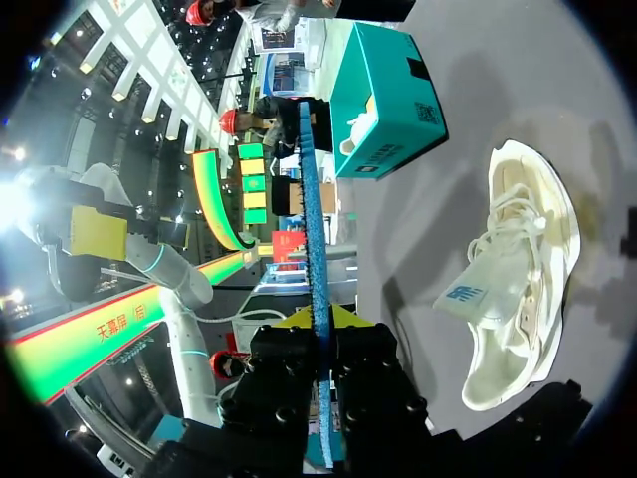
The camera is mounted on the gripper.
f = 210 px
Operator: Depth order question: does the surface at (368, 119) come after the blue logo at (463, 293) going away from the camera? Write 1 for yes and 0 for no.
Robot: 1
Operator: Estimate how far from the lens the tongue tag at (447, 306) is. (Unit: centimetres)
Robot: I'd estimate 12.6cm.
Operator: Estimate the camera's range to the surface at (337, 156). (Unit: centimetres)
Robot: The depth is 64.6cm.
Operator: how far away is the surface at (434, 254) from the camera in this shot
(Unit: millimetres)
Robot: Roughly 381mm.
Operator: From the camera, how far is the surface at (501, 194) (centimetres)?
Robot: The surface at (501, 194) sits about 15.6cm away.
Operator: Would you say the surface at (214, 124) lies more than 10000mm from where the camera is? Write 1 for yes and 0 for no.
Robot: 0
